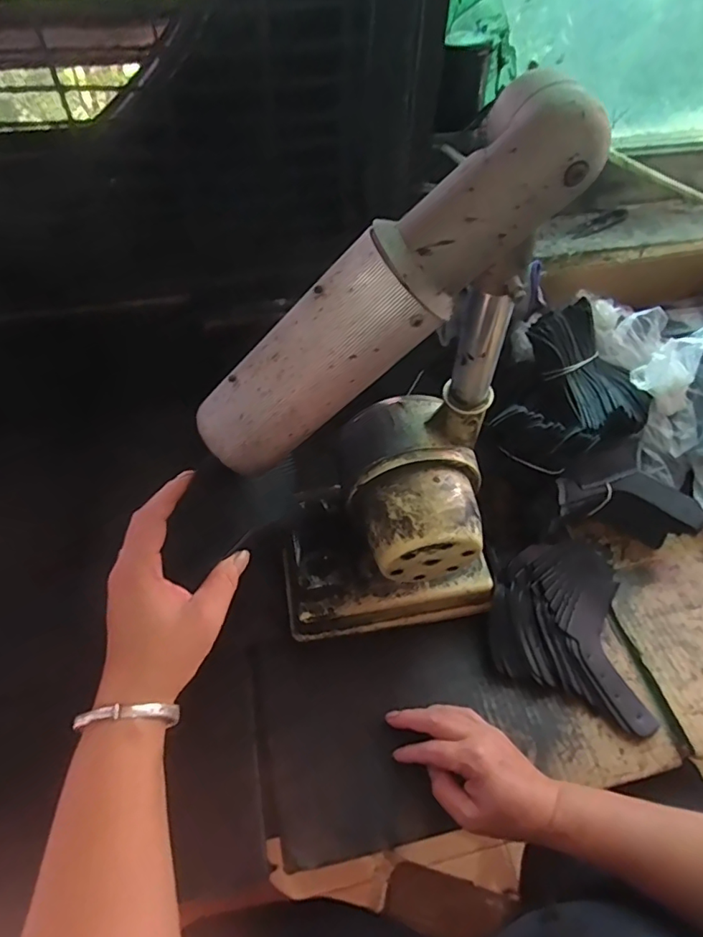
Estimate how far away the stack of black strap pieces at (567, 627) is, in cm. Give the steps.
Edge pixels: (568, 538), (627, 734)
True size ≈ 21.9 cm
Size in pixels = √((627 − 568)² + (734 − 538)²) = 205 px
Focal length ≈ 520 px
Depth = focal length × true size / size in pixels = 520 × 21.9 / 205 = 55.6 cm
